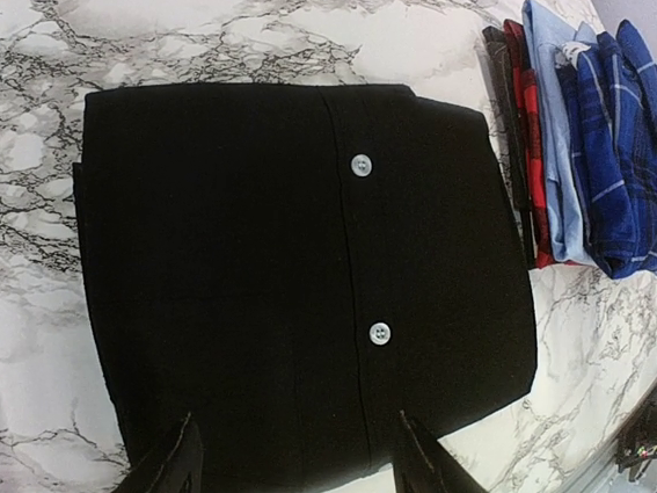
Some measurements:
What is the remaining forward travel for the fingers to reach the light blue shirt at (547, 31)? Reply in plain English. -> The fingertips would draw level with the light blue shirt at (547, 31) after a forward move of 246 mm.
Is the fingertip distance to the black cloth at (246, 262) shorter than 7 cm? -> no
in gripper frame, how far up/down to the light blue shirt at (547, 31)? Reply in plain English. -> In gripper coordinates, the vertical correction needed to align with the light blue shirt at (547, 31) is 140 mm up.
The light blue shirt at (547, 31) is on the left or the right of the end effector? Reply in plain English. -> To bring the tool in line with the light blue shirt at (547, 31), nudge it right.
